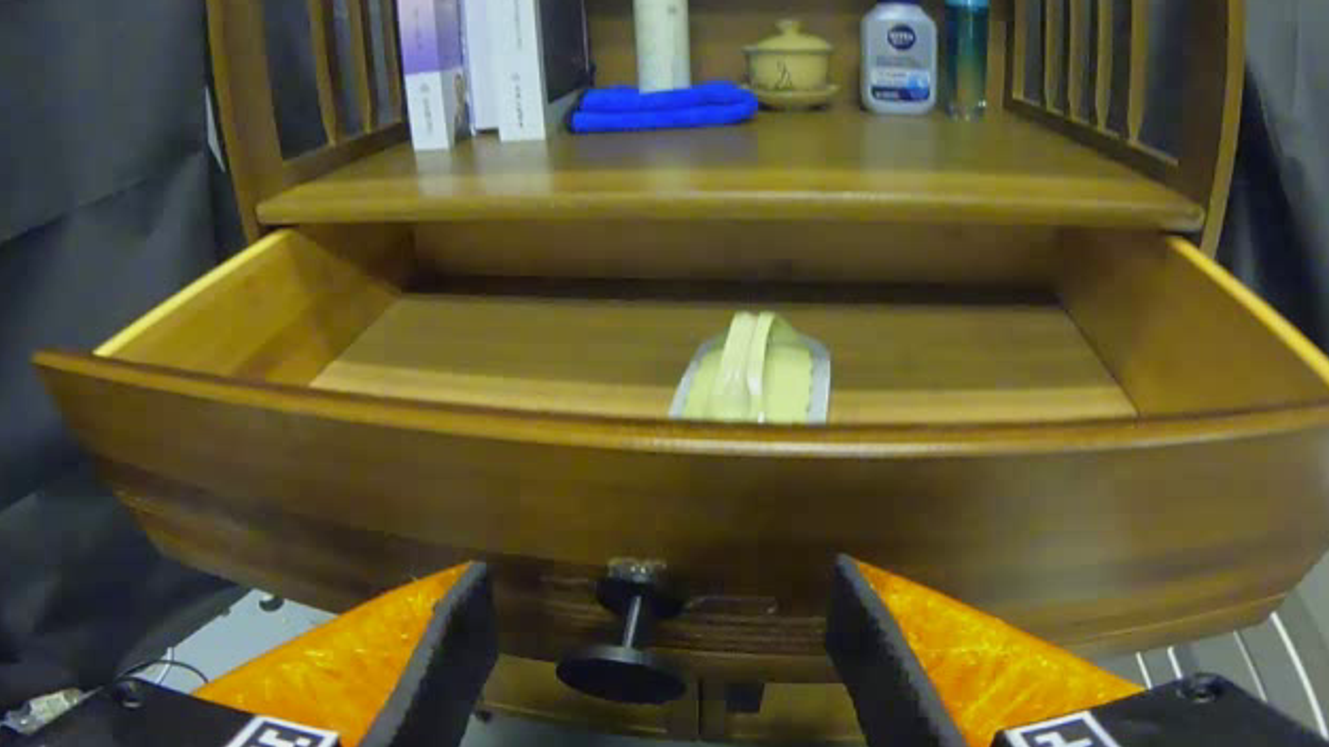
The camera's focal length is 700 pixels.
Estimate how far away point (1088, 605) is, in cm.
15.1
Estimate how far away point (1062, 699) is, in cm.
7.7
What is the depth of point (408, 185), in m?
0.36
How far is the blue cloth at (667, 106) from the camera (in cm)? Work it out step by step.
Actual size ≈ 13.4 cm
Opposite edges: (571, 112), (757, 101)
Size in the image = √((757 - 571)² + (112 - 101)²) = 186 px
Distance from the camera = focal length × actual size / size in the image = 700 × 13.4 / 186 = 50.4 cm
